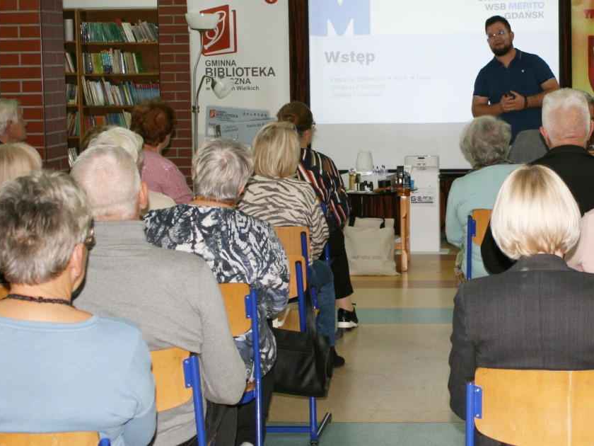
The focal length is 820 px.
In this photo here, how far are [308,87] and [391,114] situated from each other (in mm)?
865

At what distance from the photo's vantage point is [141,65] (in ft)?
30.0

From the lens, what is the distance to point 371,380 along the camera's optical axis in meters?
4.10

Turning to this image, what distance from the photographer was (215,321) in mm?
2161

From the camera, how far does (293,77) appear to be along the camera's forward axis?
8119 millimetres

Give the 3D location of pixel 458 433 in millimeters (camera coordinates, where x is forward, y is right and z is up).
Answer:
(3404, 674, -878)

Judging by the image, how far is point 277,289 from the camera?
109 inches

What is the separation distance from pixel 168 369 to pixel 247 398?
76 cm

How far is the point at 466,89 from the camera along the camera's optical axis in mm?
7927

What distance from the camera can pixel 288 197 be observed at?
3.75 meters

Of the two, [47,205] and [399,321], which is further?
[399,321]

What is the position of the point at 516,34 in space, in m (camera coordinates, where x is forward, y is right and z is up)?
(7.77, 2.09, 1.80)

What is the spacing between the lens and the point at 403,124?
8.06 meters

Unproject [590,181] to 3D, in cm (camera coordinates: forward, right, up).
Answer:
(317, 114, 16)

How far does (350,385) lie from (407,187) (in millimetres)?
3113

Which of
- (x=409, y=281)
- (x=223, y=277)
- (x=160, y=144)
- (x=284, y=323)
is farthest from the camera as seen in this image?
(x=409, y=281)

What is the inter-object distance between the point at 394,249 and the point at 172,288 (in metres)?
5.07

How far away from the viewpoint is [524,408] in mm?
1768

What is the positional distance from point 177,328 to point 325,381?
92 cm

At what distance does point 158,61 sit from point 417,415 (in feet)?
21.5

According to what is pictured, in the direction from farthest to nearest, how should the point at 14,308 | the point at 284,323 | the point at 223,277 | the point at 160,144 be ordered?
1. the point at 160,144
2. the point at 284,323
3. the point at 223,277
4. the point at 14,308

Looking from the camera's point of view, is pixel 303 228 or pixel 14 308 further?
pixel 303 228

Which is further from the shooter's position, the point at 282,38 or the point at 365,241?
the point at 282,38
